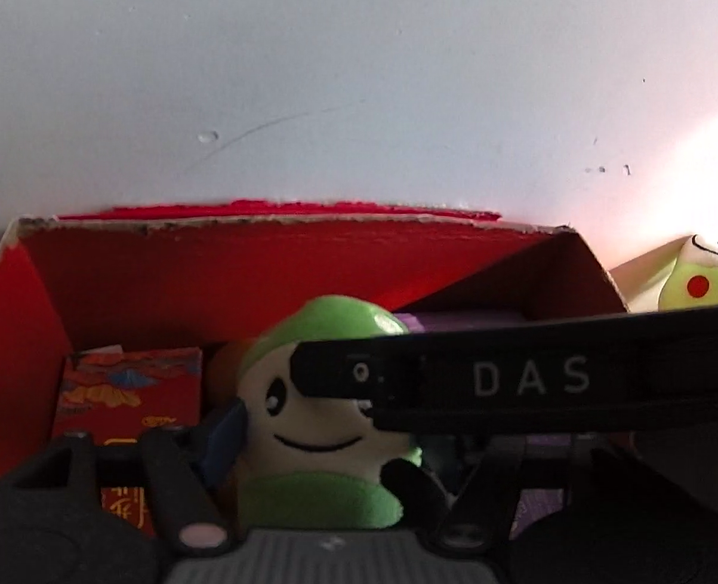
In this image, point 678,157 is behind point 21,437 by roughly 8.0 centimeters.
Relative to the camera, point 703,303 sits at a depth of 26.0 centimeters.
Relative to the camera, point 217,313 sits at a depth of 22.0 centimeters.
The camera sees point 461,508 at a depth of 6.9 centimeters.
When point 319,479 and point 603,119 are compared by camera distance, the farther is point 603,119.
